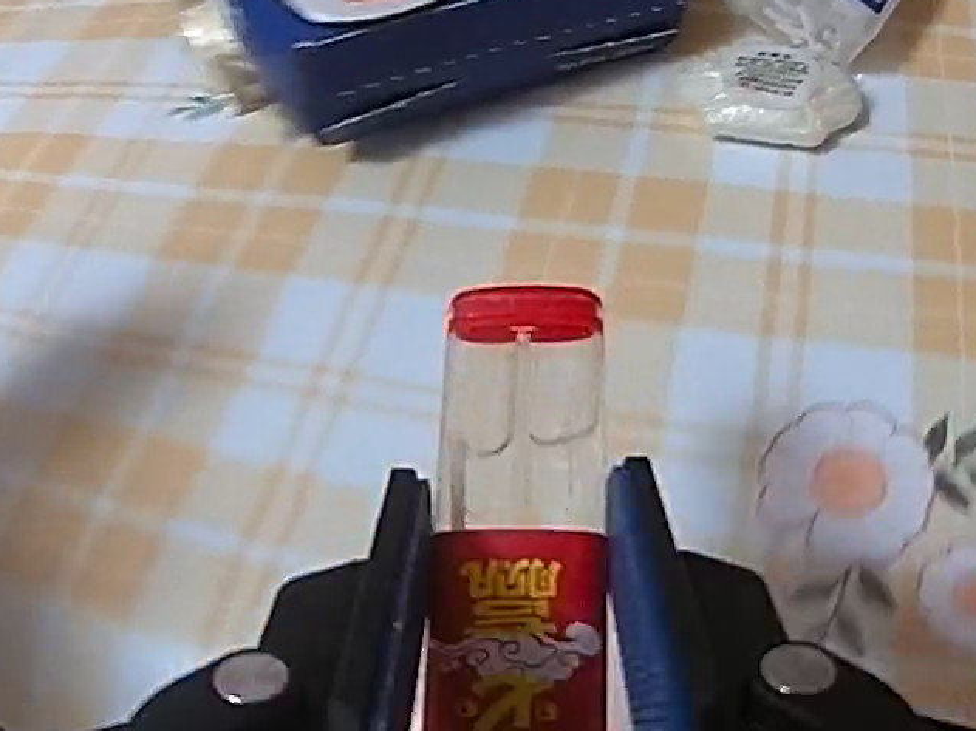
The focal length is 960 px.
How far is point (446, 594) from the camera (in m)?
0.115
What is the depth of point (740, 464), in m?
0.200
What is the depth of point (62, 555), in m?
0.206
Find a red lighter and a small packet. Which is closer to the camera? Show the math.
Red lighter: pixel (520, 635), depth ≈ 11.2 cm
Small packet: pixel (752, 91), depth ≈ 25.8 cm
Compare the depths: 11.2 < 25.8
Closer to the camera: red lighter
